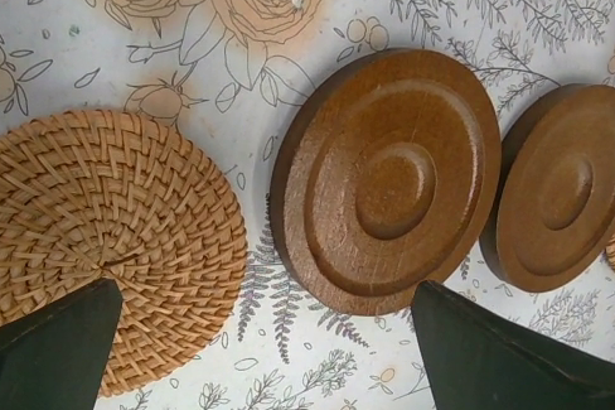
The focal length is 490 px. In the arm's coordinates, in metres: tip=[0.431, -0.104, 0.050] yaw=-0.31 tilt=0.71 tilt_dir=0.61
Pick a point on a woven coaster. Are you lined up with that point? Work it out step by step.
Woven coaster: pixel (76, 198)
Spot straight below the gripper: (227, 256)
Error right in the picture ~ -0.047 m
Error up in the picture ~ 0.026 m
Picture right, in the arm's axes = (cos(yaw), sin(yaw)) = (cos(-0.31), sin(-0.31)) = (0.952, -0.305)
Picture up, in the arm's axes = (-sin(yaw), cos(yaw)) = (0.305, 0.952)
Move = error right * picture right + error up * picture up = -0.047 * (0.952, -0.305) + 0.026 * (0.305, 0.952) = (-0.037, 0.039) m
Goal = tip + move = (0.431, -0.104) + (-0.037, 0.039) = (0.394, -0.065) m
Length of the move = sqrt((-0.037)**2 + 0.039**2) = 0.054 m
Lined up (within 0.02 m)? 0.054 >= 0.02, so no
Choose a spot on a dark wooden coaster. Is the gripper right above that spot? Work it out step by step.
Dark wooden coaster: pixel (387, 170)
Spot straight below the gripper: (227, 256)
Error right in the picture ~ 0.070 m
Error up in the picture ~ 0.023 m
Picture right, in the arm's axes = (cos(yaw), sin(yaw)) = (cos(-0.31), sin(-0.31)) = (0.952, -0.305)
Picture up, in the arm's axes = (-sin(yaw), cos(yaw)) = (0.305, 0.952)
Move = error right * picture right + error up * picture up = 0.070 * (0.952, -0.305) + 0.023 * (0.305, 0.952) = (0.074, 0.001) m
Goal = tip + move = (0.431, -0.104) + (0.074, 0.001) = (0.505, -0.103) m
Length of the move = sqrt(0.074**2 + 0.001**2) = 0.074 m
Lined up (within 0.02 m)? 0.074 >= 0.02, so no
